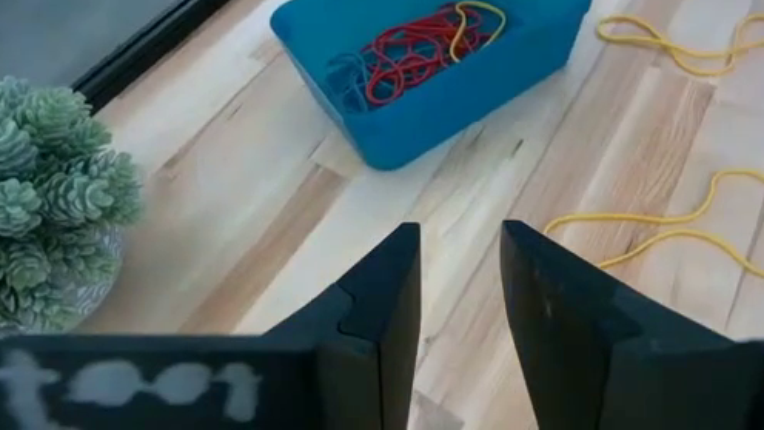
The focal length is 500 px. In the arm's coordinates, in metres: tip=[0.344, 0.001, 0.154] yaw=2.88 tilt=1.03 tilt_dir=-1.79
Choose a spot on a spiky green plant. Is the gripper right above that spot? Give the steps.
Spiky green plant: pixel (31, 190)
Going straight down, the gripper lands at: (470, 413)
Offset right in the image ≈ -0.175 m
Offset up in the image ≈ 0.064 m
Image right, in the arm's axes = (cos(yaw), sin(yaw)) = (cos(2.88), sin(2.88)) = (-0.966, 0.259)
Image up, in the arm's axes = (-sin(yaw), cos(yaw)) = (-0.259, -0.966)
Move = offset right × image right + offset up × image up = -0.175 × (-0.966, 0.259) + 0.064 × (-0.259, -0.966) = (0.152, -0.107) m
New position = tip + move = (0.344, 0.001) + (0.152, -0.107) = (0.496, -0.106) m
Length of the move = √(0.152² + (-0.107)²) = 0.186 m
Lined up (within 0.02 m)? 0.186 ≥ 0.02, so no
